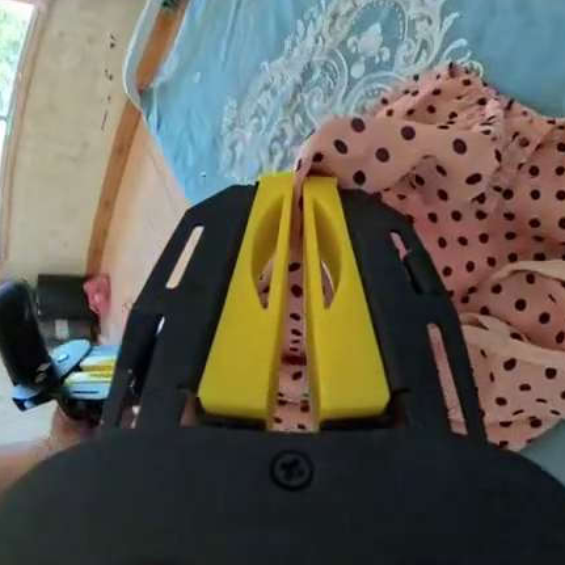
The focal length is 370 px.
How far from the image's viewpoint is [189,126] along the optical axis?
2.131 feet

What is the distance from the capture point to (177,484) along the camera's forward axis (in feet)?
0.168

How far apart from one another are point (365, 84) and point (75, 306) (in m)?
3.967

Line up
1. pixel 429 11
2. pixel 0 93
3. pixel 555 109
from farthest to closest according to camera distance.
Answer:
pixel 0 93
pixel 429 11
pixel 555 109

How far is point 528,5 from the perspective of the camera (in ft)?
0.631

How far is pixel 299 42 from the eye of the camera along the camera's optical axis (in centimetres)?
40.7

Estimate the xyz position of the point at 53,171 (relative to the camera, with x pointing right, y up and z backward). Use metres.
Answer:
(-2.156, 0.926, -2.924)

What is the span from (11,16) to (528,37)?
342.3cm

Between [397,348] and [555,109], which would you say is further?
[555,109]

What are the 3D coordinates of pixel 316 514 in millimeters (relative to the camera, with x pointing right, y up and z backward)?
(5, -34, -49)

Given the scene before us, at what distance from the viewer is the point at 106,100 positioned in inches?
106.61

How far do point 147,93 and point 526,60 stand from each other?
0.867 m

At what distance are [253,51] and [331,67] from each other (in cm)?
19.2

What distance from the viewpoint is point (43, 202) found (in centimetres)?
309.4

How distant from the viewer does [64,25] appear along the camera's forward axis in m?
2.082

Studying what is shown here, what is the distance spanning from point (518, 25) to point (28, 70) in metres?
3.359

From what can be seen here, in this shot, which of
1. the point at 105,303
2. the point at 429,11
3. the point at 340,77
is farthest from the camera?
the point at 105,303

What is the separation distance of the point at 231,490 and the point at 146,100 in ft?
3.171

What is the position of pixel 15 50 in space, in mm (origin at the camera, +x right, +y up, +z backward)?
(-2267, 1749, -2127)

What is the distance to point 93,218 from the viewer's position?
3462 millimetres

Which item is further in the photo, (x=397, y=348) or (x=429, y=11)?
(x=429, y=11)

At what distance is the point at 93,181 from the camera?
10.480ft

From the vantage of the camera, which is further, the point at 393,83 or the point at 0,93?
the point at 0,93
